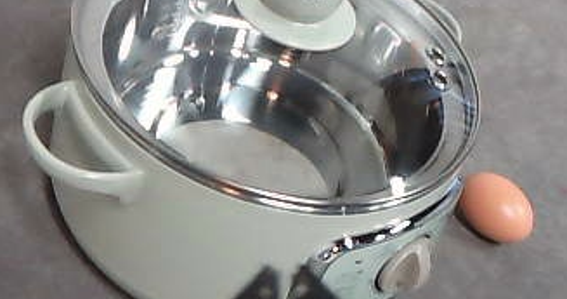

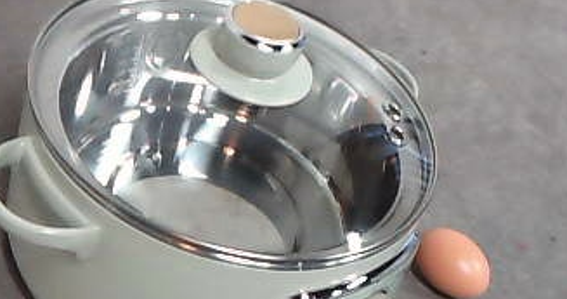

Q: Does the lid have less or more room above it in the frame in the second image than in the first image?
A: more
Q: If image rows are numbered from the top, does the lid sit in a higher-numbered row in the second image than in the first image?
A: yes
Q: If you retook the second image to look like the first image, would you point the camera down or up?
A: down
